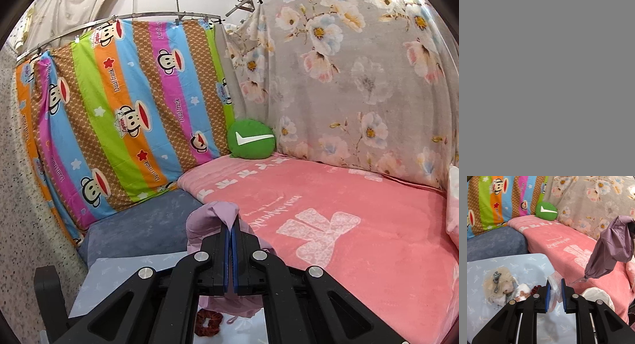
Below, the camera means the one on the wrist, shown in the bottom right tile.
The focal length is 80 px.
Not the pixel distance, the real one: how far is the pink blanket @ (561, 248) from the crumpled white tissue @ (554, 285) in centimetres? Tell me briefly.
Somewhere around 48.2 cm.
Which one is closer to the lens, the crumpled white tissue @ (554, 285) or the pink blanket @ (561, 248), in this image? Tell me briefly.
Going with the crumpled white tissue.
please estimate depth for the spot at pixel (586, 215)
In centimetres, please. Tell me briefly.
Depth: 80.6 cm.
